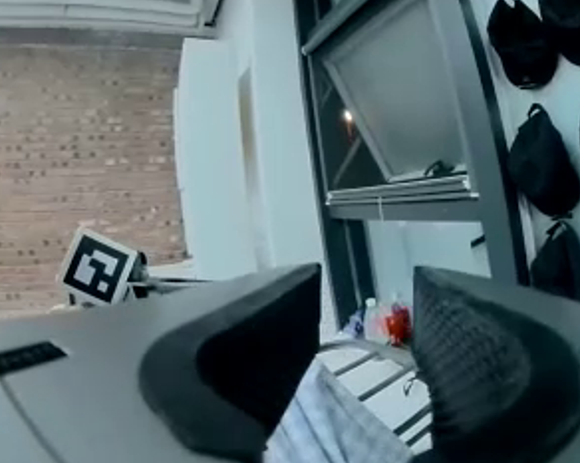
In this image, the depth of the spot at (336, 128) is roughly 4.7 ft.
Out of the spot at (449, 128) and the spot at (279, 209), the one further from the camera is the spot at (279, 209).
The spot at (380, 28) lies at roughly 3.3 ft from the camera.
The distance from the spot at (380, 28) to the spot at (322, 126) is 1.8 ft.
From the lens, the spot at (322, 126) is about 4.6 ft away.
